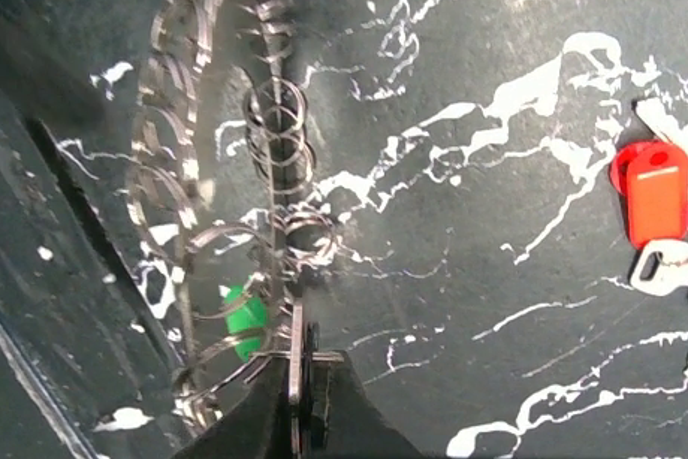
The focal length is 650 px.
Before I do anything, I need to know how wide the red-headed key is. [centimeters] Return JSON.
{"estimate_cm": 2.2}
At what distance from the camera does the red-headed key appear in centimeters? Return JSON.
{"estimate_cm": 23.8}
